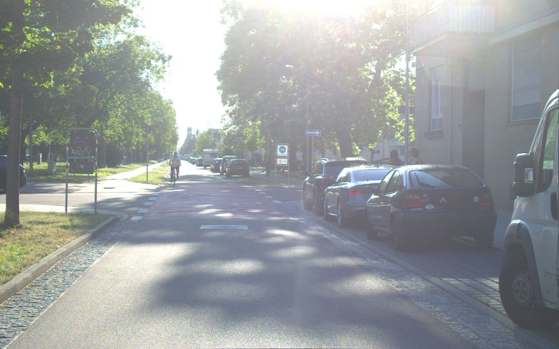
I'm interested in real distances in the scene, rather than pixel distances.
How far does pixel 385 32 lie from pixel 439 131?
22363 millimetres

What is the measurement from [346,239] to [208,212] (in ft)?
28.6

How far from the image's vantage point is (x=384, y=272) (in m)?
13.6

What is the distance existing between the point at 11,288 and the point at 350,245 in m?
8.22

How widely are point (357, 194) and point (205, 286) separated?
9.89 m

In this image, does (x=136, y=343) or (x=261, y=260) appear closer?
(x=136, y=343)

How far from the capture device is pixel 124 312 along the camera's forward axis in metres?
9.55

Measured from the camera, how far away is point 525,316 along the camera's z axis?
902 centimetres

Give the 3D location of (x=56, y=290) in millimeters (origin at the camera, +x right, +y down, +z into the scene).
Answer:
(-2483, 1332, 11211)

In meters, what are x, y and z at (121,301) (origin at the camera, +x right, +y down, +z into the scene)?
(-1.61, 1.34, 10.29)

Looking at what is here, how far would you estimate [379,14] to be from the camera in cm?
5517

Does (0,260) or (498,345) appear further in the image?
(0,260)

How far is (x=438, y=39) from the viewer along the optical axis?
28766mm

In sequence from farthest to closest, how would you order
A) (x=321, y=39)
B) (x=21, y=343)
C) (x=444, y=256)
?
1. (x=321, y=39)
2. (x=444, y=256)
3. (x=21, y=343)

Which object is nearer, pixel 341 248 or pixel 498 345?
pixel 498 345

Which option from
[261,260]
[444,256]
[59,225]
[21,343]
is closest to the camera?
[21,343]

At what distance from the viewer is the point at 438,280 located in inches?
493

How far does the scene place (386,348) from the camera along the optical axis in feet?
26.5

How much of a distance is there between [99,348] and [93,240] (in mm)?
9390

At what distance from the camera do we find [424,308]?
10339mm

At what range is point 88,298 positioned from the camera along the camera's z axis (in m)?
10.4

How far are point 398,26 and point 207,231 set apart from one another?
36950mm

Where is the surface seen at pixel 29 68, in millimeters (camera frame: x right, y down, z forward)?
(-4395, -1803, 17674)
